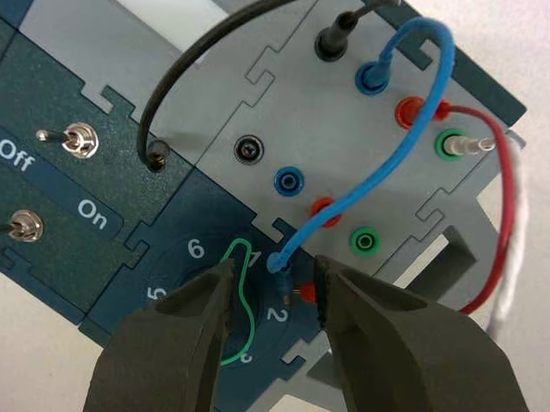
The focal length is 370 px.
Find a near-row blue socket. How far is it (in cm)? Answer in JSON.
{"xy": [288, 178], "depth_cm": 16.8}
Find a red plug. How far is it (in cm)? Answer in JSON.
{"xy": [410, 105], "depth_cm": 15.5}
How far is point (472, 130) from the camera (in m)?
0.16
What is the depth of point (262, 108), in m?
0.16
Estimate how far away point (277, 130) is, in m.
0.16
